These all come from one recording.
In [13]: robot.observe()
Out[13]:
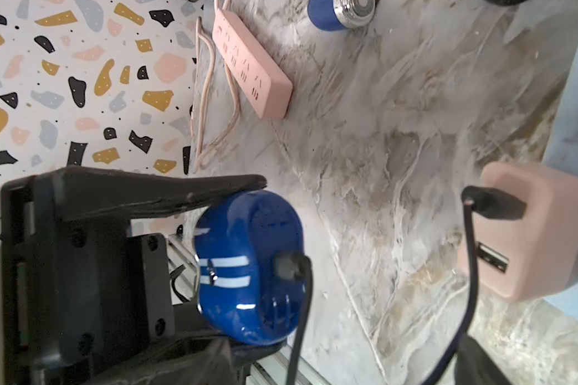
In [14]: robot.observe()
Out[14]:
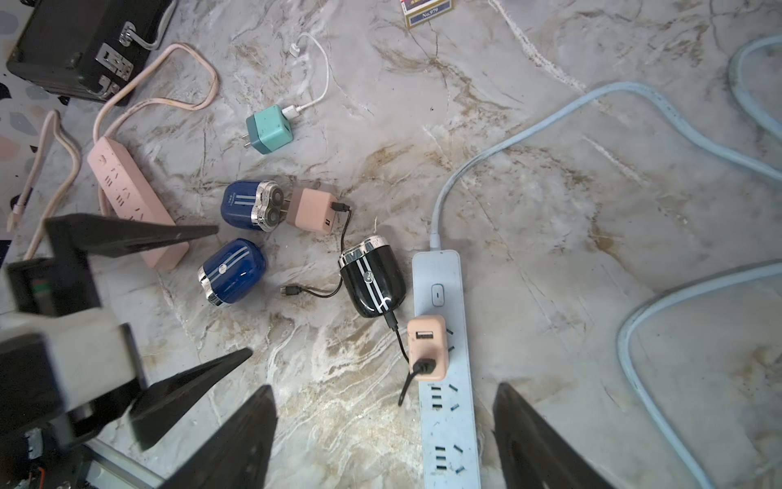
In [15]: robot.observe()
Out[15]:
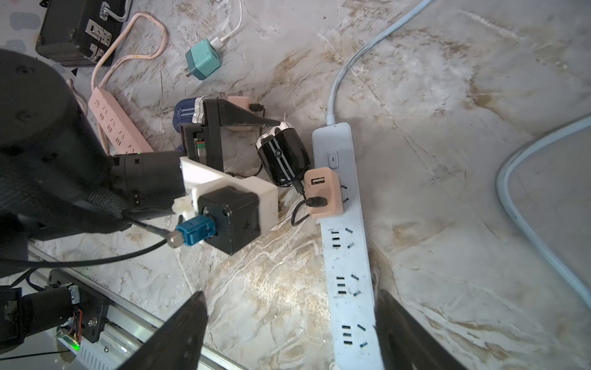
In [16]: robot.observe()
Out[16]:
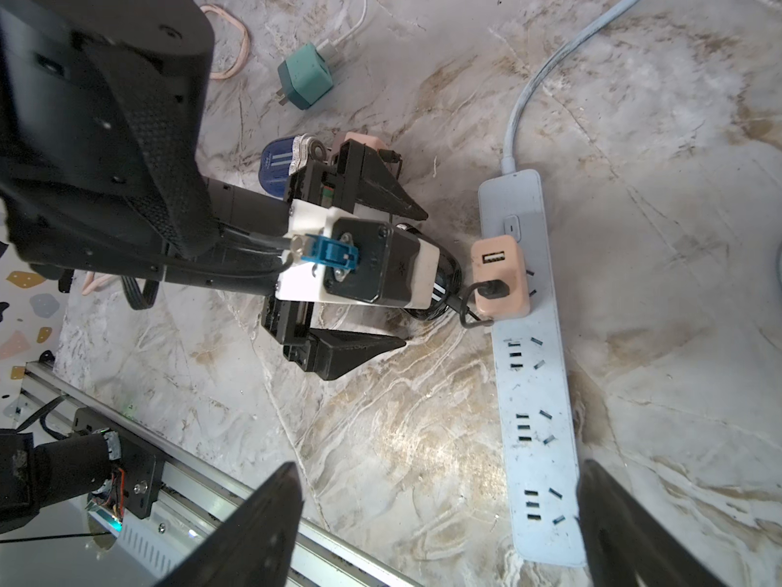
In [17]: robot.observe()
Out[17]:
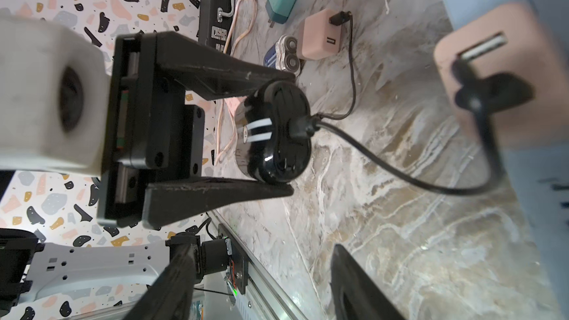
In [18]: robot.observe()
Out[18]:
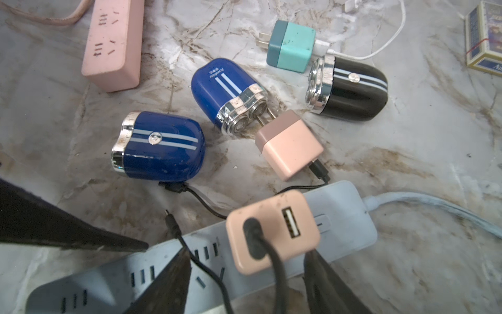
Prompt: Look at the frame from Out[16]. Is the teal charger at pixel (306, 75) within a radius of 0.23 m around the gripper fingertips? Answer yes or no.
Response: no

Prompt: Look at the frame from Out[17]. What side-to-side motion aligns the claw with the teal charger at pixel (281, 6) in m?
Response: right by 0.024

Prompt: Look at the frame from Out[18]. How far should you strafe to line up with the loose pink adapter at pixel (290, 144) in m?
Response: right by 0.035

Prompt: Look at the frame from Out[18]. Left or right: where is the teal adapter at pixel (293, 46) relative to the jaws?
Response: right

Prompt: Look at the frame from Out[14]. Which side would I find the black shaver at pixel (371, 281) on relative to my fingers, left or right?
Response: left

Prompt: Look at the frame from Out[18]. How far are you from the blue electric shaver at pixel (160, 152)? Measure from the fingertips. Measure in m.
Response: 0.096

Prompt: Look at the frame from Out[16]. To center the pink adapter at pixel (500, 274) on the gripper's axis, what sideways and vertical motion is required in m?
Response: right by 0.031; up by 0.017

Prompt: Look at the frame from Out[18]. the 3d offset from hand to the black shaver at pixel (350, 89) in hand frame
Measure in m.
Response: right by 0.092; up by 0.067; forward by 0.104

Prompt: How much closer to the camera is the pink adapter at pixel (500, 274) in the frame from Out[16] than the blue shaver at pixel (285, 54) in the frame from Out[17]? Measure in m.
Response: 0.108

